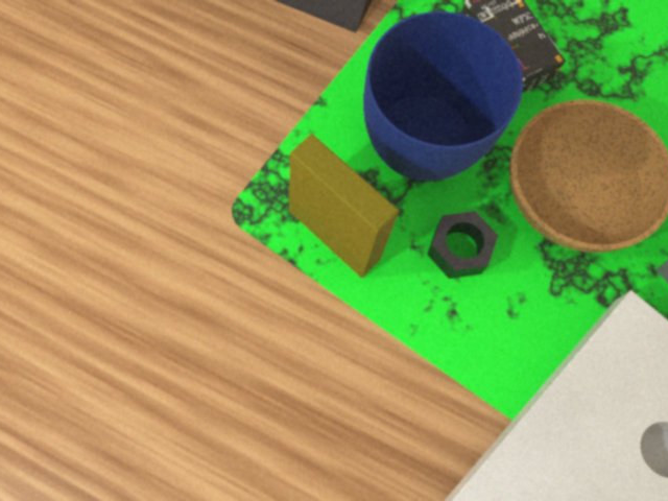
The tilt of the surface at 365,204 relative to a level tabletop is 0°.
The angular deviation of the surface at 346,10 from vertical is 30°.
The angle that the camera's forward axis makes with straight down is 19°.
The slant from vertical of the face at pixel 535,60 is 90°.
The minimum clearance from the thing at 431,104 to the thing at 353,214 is 3.2 centimeters.
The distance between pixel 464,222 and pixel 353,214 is 9.0 centimeters.
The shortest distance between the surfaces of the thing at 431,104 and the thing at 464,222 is 2.0 centimeters.
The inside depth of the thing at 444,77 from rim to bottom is 6.5 centimeters.
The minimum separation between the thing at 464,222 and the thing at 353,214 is 2.7 centimeters.
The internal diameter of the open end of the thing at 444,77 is 7.6 centimeters.
